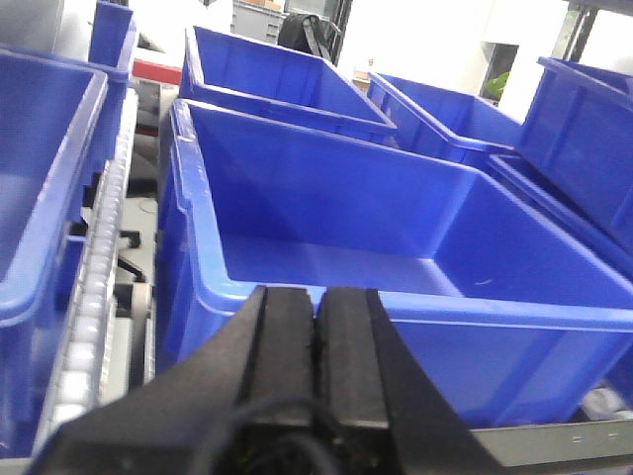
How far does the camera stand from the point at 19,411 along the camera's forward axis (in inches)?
12.73

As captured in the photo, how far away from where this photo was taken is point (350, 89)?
1019 millimetres

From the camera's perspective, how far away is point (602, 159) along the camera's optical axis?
2.328ft

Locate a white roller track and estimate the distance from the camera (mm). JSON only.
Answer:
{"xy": [94, 296], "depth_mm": 496}

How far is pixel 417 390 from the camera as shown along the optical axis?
82 millimetres

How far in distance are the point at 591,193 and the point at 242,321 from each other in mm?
762

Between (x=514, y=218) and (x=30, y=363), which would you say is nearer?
(x=30, y=363)

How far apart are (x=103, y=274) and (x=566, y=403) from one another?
51.3cm

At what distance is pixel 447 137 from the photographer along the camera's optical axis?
2.950ft

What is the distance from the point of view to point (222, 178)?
626 mm

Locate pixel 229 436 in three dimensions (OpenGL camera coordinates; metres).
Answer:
(-0.010, -0.029, -0.065)

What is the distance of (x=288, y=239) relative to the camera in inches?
27.38

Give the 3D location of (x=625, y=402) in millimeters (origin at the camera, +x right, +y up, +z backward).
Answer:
(376, -219, -574)

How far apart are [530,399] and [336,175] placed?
0.353m

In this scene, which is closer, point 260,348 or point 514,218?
point 260,348

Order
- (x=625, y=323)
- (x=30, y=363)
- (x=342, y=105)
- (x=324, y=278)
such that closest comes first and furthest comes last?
(x=30, y=363) → (x=625, y=323) → (x=324, y=278) → (x=342, y=105)

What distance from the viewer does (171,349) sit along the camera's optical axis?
0.442 meters

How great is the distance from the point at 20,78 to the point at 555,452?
74.9 centimetres
